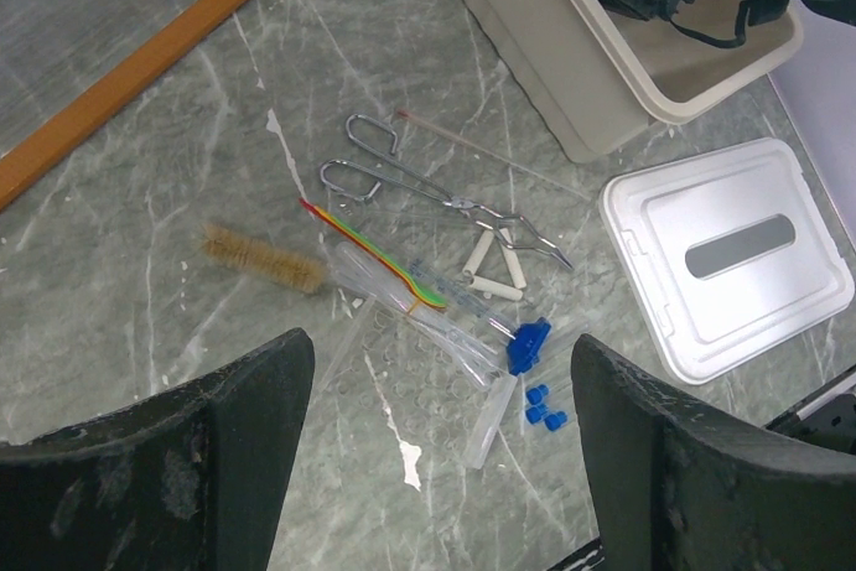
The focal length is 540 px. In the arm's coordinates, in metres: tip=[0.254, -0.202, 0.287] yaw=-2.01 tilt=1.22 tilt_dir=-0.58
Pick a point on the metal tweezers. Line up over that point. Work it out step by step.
Metal tweezers: at (435, 197)
Spot straight below the gripper: (326, 404)
Offset right in the picture ~ 0.078 m
Offset up in the picture ~ 0.179 m
Picture right, in the arm's axes = (cos(yaw), sin(yaw)) = (cos(-2.01), sin(-2.01)) = (-0.425, -0.905)
Picture up, in the arm's axes = (-sin(yaw), cos(yaw)) = (0.905, -0.425)
Move = offset right * picture right + offset up * picture up = 0.078 * (-0.425, -0.905) + 0.179 * (0.905, -0.425) = (0.129, -0.147) m
Target = tip + move = (0.254, -0.202) + (0.129, -0.147) = (0.383, -0.349) m
Length of the move = sqrt(0.129**2 + (-0.147)**2) = 0.196 m
Already lined up (within 0.02 m)? 0.196 >= 0.02, so no
